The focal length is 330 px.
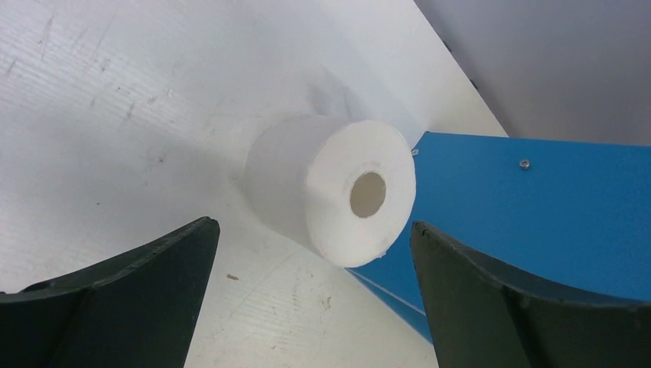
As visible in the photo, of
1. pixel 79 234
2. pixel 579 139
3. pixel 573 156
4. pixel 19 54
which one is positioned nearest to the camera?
pixel 19 54

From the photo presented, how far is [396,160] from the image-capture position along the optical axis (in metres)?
0.26

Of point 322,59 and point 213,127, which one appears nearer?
point 213,127

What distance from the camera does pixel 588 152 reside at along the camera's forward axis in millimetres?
277

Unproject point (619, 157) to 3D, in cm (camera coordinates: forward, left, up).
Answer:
(26.0, -23.4, 2.4)

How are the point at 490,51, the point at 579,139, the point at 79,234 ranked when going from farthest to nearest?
the point at 579,139, the point at 490,51, the point at 79,234

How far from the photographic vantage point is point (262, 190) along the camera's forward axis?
26.8 centimetres

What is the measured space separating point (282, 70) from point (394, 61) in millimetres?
143

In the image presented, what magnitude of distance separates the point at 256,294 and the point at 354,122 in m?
0.20

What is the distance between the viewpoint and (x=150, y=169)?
25.2cm

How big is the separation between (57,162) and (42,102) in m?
0.04

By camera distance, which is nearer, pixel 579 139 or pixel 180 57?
pixel 180 57

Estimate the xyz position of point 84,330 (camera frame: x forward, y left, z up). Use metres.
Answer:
(0.068, 0.050, -0.030)

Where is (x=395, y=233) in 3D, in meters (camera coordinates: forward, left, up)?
(0.273, -0.059, -0.037)

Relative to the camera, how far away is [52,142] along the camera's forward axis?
21.6 centimetres

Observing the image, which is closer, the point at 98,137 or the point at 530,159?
the point at 98,137

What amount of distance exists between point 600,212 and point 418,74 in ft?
0.78

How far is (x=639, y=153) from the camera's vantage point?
0.832 ft

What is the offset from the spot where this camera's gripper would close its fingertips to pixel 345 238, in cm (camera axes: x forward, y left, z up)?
(9.3, -2.1, -2.0)

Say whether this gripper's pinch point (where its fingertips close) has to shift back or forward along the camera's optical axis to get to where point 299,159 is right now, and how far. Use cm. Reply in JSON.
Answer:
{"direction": "forward", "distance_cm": 7.6}

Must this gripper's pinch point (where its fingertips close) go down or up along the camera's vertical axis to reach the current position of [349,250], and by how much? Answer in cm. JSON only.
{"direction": "down", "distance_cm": 2.9}

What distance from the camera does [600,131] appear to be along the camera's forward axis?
1.438ft

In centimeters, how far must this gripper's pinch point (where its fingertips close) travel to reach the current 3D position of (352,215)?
9.7

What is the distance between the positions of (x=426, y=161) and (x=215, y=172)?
23.8 centimetres

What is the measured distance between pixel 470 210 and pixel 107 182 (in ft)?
0.99

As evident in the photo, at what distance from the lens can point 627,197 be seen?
0.784 feet

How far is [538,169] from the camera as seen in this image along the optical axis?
295 mm
